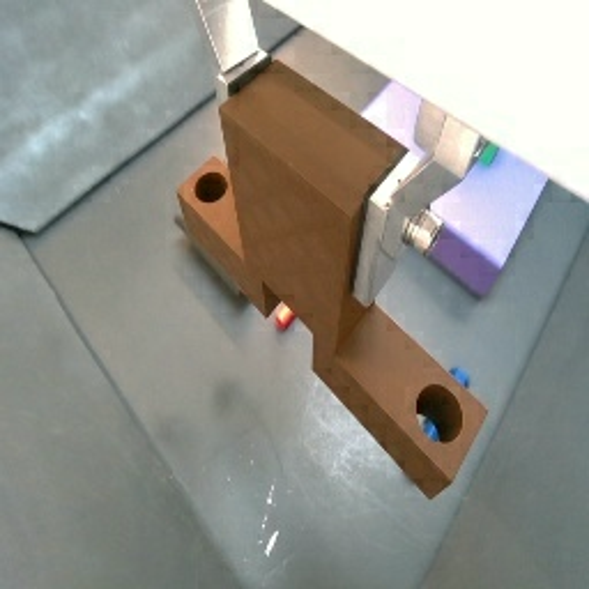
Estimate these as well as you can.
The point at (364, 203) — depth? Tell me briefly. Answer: In this image, the depth of the point at (364, 203) is roughly 10.2 centimeters.
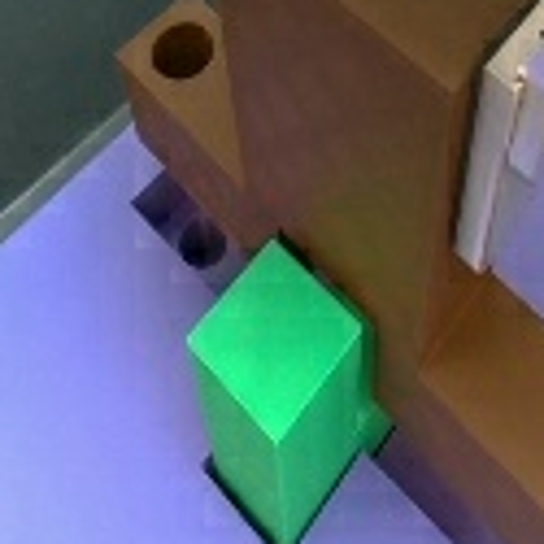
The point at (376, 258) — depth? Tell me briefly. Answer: In this image, the depth of the point at (376, 258) is roughly 15.0 centimeters.
